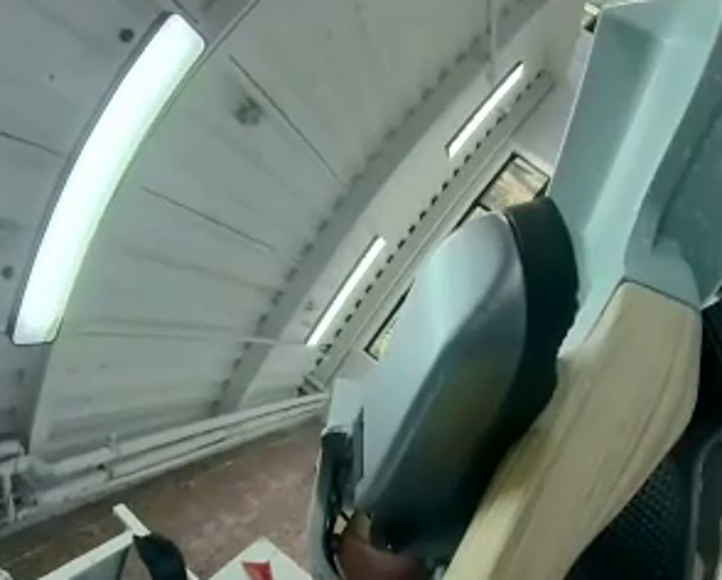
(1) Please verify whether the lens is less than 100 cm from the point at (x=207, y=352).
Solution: No.
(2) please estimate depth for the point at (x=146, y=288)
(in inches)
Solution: I'd say 81.4 in.
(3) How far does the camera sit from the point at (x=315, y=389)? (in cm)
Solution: I'd estimate 476.2 cm.
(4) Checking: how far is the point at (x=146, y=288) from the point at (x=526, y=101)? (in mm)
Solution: Just about 4869 mm.
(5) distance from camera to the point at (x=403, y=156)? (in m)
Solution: The depth is 3.169 m.
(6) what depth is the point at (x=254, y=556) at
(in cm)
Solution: The point at (x=254, y=556) sits about 141.2 cm away.
